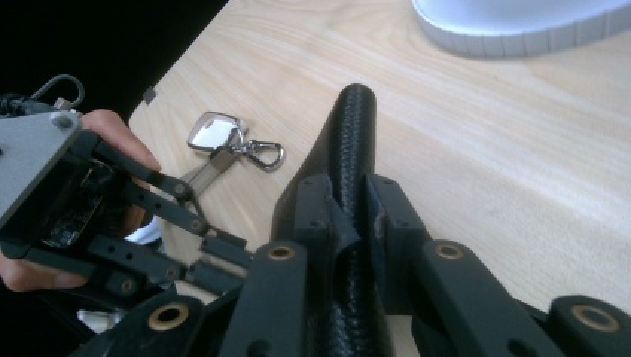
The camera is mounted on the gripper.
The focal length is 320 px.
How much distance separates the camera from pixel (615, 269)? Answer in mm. About 112 millimeters.
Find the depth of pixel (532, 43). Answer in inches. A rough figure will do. Depth: 6 inches.
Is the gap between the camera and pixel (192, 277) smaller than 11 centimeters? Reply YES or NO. NO
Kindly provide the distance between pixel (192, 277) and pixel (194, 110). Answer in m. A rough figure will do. Estimated: 0.25 meters.
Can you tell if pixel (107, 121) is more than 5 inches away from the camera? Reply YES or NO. YES
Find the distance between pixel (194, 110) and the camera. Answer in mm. 369 millimeters or so.
